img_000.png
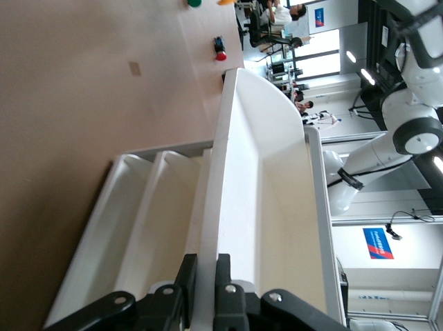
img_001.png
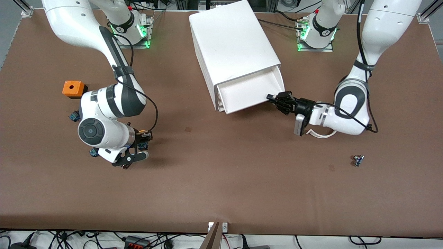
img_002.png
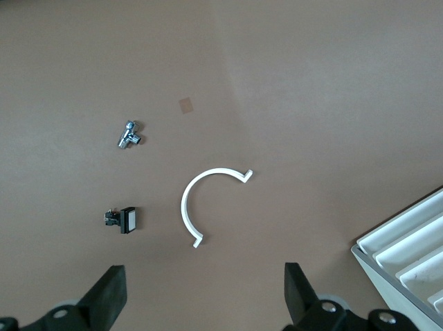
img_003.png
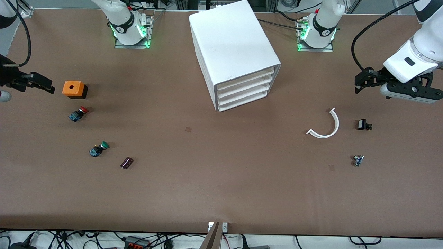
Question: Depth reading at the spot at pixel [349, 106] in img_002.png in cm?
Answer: 54.6 cm or so.

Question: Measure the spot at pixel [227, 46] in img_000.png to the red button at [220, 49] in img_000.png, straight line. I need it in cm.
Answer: That's roughly 22.0 cm.

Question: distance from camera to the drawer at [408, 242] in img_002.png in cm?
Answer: I'd estimate 48.6 cm.

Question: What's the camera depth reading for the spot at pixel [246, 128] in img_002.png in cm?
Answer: 55.3 cm or so.

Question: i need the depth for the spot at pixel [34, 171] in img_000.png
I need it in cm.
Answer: 27.5 cm or so.

